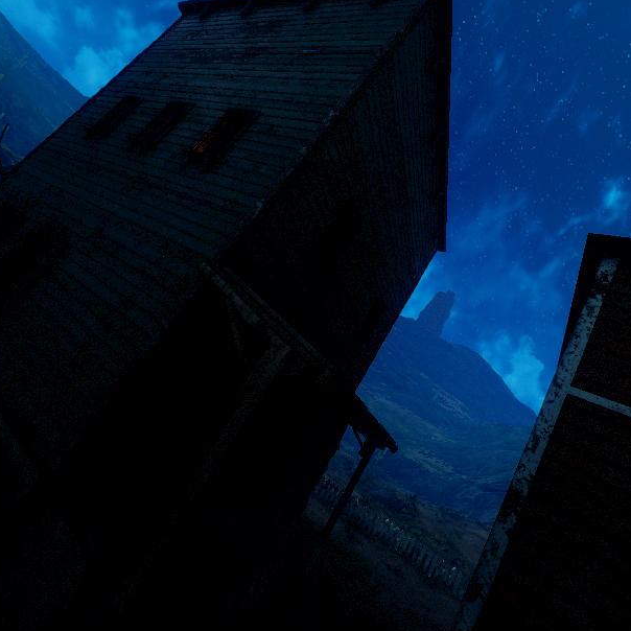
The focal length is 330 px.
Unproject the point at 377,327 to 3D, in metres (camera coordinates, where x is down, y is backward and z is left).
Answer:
(0.38, -10.90, -2.03)

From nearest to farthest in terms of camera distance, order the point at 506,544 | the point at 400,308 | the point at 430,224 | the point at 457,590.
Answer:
the point at 506,544 → the point at 430,224 → the point at 400,308 → the point at 457,590

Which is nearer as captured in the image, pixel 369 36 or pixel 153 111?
pixel 369 36

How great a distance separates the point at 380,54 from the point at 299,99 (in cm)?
160

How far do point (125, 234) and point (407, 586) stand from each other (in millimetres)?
13911

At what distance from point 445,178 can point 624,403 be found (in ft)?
26.9

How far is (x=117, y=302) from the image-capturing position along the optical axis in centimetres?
492

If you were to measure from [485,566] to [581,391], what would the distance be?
217 centimetres

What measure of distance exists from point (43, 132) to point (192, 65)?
61.5 m

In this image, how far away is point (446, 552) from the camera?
19.2 metres

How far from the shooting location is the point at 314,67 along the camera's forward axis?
20.6ft

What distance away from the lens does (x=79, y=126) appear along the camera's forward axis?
852 centimetres

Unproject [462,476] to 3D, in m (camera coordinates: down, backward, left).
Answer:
(22.87, -47.78, -20.87)

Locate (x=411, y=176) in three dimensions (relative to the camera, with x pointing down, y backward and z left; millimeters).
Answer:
(-3602, -8497, -2463)

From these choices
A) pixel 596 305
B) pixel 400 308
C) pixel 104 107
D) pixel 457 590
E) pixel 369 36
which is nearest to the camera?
pixel 596 305

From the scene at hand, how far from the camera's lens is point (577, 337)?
4.08 metres

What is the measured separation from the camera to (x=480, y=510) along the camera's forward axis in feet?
121

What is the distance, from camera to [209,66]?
7800 millimetres

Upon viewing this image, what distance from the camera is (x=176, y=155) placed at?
251 inches

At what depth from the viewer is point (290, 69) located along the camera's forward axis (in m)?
6.52

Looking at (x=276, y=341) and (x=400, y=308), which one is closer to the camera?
(x=276, y=341)

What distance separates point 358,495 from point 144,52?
24.7 metres

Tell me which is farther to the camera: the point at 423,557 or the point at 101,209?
the point at 423,557
